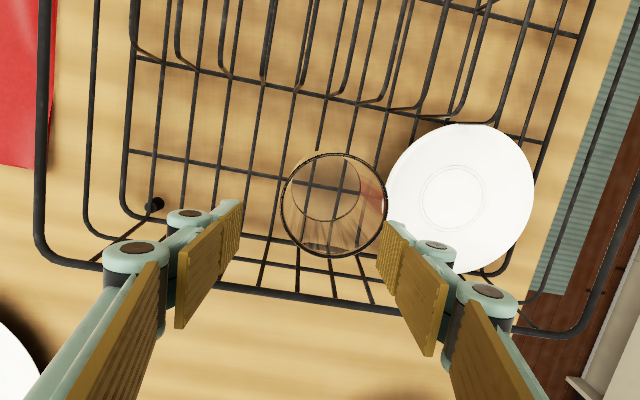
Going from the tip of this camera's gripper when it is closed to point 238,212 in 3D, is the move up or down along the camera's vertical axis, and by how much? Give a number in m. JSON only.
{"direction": "up", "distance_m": 0.020}

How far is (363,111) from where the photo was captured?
13.63 inches

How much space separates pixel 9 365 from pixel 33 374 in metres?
0.027

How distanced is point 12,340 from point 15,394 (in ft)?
0.230

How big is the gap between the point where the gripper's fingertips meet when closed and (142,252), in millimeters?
100

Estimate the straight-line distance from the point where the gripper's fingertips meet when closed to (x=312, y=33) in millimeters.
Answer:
148

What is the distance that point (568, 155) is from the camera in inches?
14.57

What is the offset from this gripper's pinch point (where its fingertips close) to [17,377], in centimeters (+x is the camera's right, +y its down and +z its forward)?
(-31.9, 16.3, 16.5)

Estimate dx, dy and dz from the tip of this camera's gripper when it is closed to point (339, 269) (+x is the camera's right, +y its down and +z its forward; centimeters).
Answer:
(2.7, 5.1, 18.4)

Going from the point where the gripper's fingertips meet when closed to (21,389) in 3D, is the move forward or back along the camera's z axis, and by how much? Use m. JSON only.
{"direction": "forward", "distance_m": 0.168}

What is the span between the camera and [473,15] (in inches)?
12.29

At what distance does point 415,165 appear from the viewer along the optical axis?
32.3cm

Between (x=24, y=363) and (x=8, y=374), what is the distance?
0.027 meters

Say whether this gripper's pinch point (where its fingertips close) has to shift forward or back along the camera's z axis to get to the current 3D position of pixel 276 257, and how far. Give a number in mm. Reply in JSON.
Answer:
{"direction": "forward", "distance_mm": 176}

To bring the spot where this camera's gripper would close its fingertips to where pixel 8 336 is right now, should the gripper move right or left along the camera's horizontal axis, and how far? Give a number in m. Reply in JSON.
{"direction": "left", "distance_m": 0.315}

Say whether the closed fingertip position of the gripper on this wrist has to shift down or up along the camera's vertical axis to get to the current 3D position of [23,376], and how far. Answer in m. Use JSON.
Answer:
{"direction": "down", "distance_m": 0.161}

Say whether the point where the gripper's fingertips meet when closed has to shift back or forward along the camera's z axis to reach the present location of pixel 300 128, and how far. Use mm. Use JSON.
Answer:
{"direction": "forward", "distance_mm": 148}

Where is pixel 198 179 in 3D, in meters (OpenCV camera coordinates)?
(-0.126, -0.021, 0.351)

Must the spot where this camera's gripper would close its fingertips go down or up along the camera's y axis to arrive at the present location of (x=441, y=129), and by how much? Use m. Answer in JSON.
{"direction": "up", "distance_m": 0.092}

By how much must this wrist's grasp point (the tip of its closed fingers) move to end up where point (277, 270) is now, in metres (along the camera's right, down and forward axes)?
(-0.042, 0.052, 0.180)
